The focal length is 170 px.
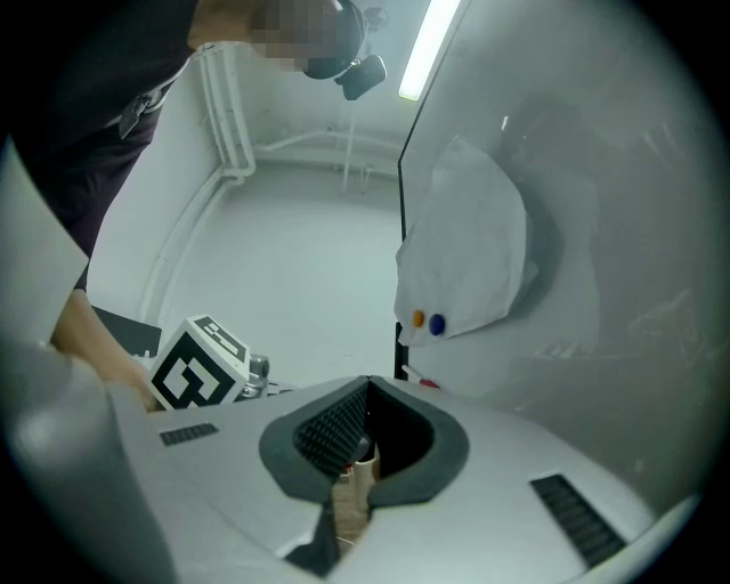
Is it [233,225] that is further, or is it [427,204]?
[233,225]

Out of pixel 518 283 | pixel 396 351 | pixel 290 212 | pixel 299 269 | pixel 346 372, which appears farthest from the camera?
pixel 290 212

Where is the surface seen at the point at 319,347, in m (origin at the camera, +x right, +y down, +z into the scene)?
(-0.379, 0.475, 1.332)

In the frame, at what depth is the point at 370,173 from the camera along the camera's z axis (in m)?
2.210

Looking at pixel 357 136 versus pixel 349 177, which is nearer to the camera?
pixel 357 136

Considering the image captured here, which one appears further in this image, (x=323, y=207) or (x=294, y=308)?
(x=323, y=207)

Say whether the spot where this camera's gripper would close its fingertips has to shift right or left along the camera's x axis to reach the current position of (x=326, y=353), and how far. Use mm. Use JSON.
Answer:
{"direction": "left", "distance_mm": 315}

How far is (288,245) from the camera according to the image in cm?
159.7

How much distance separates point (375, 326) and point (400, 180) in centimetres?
120.9

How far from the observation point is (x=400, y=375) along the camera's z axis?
0.298 meters

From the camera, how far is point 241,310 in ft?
4.237

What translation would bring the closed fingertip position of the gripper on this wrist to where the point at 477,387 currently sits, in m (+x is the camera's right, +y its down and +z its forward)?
(0.111, 0.039, 0.026)

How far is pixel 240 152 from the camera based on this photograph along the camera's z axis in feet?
4.315

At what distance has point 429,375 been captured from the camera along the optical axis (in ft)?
0.714

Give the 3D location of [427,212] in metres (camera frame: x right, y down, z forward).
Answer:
(0.092, -0.116, 0.243)

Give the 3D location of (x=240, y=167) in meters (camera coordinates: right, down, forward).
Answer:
(-1.363, -1.313, 1.376)

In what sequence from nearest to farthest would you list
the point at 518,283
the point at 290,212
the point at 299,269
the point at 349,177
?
the point at 518,283
the point at 299,269
the point at 290,212
the point at 349,177

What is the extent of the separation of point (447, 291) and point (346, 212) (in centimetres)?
192.7

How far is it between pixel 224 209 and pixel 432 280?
242.3 centimetres

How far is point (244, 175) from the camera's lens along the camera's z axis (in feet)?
4.621

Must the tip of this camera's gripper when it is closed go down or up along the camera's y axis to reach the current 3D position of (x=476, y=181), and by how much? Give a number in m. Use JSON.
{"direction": "up", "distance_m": 0.155}

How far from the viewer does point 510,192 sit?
0.096 m

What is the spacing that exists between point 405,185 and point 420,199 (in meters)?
0.151

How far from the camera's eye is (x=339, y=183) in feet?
6.706

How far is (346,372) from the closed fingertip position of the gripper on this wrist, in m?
1.343

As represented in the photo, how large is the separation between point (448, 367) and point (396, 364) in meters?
0.145

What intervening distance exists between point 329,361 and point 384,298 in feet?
2.440
